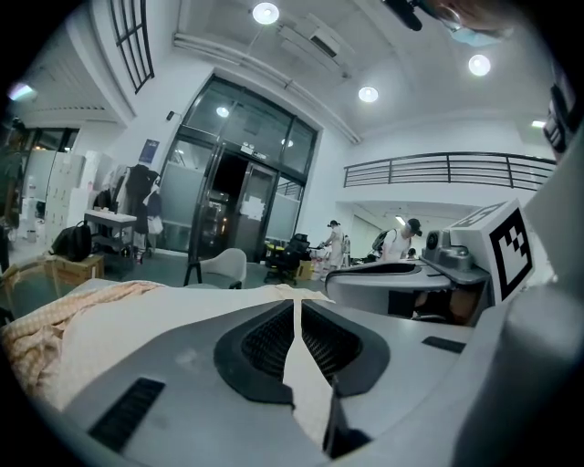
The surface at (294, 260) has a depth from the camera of 2.6 m.
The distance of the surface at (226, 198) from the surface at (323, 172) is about 2.8 m.
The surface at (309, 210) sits 3.8 m from the camera.
